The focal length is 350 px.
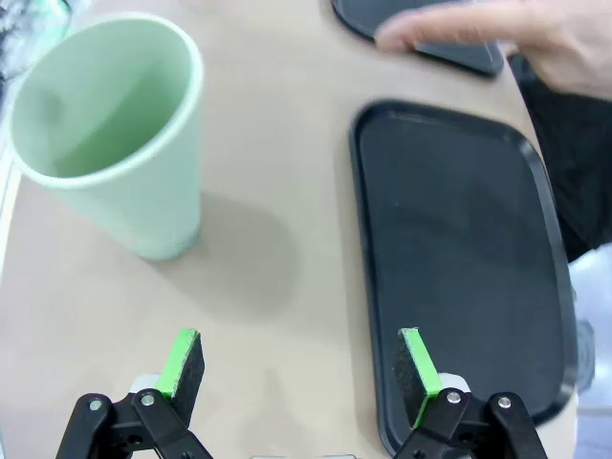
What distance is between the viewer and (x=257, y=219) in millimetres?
280

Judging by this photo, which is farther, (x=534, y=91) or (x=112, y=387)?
(x=534, y=91)

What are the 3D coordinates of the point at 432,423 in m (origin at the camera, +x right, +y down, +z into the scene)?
(0.033, 0.049, 0.077)

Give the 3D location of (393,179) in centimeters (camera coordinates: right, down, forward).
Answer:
(8.0, -5.4, 31.2)

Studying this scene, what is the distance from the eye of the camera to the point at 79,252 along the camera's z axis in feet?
0.80

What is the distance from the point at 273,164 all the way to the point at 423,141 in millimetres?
158

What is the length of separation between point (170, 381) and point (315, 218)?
210mm

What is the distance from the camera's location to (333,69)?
340 millimetres

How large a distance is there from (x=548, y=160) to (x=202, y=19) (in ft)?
1.64

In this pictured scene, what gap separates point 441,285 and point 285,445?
0.621 feet

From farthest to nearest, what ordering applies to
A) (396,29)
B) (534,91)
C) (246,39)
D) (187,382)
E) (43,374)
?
(534,91)
(246,39)
(43,374)
(396,29)
(187,382)

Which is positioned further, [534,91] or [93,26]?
[534,91]

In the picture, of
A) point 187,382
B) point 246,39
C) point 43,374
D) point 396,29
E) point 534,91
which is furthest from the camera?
point 534,91

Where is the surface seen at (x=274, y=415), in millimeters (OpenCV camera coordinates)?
(-25, 137, 240)

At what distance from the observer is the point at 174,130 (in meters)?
0.11

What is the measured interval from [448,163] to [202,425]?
1.089ft

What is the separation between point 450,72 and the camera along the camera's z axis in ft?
1.26

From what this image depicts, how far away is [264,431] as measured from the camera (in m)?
0.23

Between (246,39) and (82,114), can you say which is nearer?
(82,114)

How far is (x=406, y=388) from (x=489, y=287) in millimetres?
236

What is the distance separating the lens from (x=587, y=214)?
38.5cm

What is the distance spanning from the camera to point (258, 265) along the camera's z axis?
27.0 cm

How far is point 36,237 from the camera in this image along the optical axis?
0.774ft
